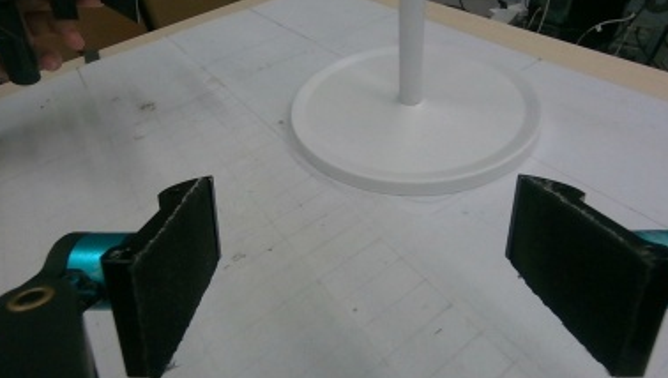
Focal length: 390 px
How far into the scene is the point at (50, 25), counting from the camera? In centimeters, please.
30.0 centimeters
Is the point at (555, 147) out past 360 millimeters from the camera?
no
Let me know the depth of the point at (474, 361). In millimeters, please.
187 millimeters
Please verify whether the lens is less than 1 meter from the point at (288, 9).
yes
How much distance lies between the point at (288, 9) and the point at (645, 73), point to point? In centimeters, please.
43.2 centimeters
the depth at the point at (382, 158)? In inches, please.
11.1 inches
